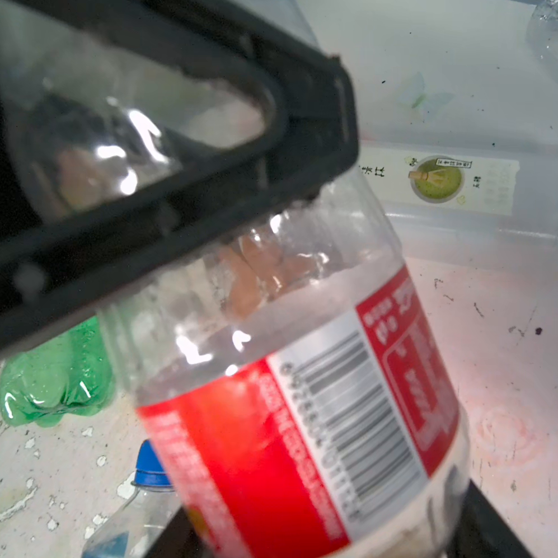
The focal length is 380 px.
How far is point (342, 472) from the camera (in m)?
0.060
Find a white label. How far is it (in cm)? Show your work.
Pixel: (451, 182)
Opposite edges: (433, 208), (440, 150)
Span in the image = √((440 − 433)² + (208 − 150)²) = 58 px
True span ≈ 3.5 cm
Distance from the camera = focal length × true span ÷ span in the image = 380 × 3.5 ÷ 58 = 22.9 cm
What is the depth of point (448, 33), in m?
0.328
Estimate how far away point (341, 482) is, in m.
0.060
